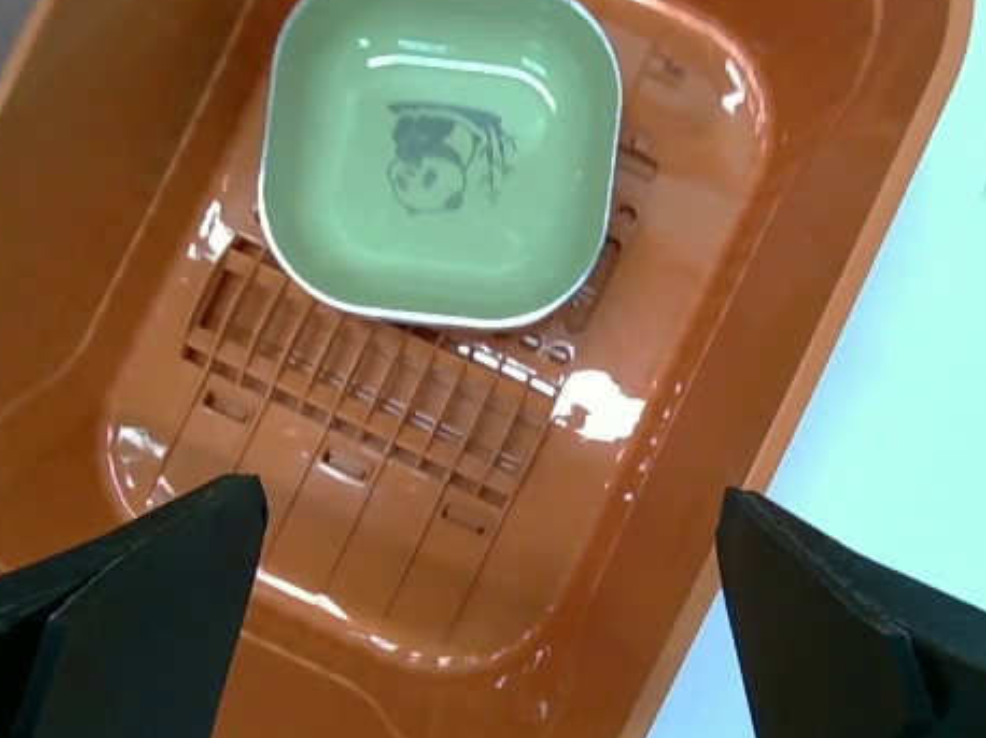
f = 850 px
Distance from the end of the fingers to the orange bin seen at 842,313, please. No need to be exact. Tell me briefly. The distance separating the orange bin seen at 842,313 from the fingertips is 171 mm.
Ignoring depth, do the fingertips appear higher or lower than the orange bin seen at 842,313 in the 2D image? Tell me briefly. The fingertips are lower in the 2D image.
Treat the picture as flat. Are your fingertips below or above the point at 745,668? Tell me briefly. In the picture, the fingertips are above the point at 745,668.
